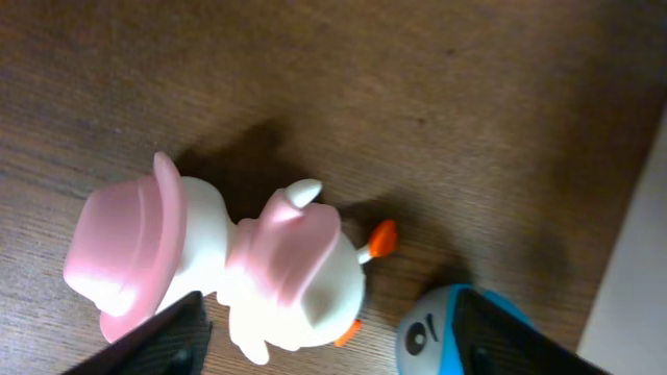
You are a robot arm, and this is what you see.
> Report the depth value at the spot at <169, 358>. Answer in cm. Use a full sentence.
The distance between the lens and the spot at <169, 358> is 7.4 centimeters.
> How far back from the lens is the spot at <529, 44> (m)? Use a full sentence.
The distance from the camera to the spot at <529, 44> is 0.158 meters.
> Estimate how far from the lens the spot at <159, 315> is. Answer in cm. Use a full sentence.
In camera coordinates, the spot at <159, 315> has a depth of 7.7 centimeters.
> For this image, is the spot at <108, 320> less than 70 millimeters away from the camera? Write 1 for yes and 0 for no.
0
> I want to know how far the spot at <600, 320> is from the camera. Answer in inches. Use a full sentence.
Along the camera's viewing axis, the spot at <600, 320> is 7.0 inches out.
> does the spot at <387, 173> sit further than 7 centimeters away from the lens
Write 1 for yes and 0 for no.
1
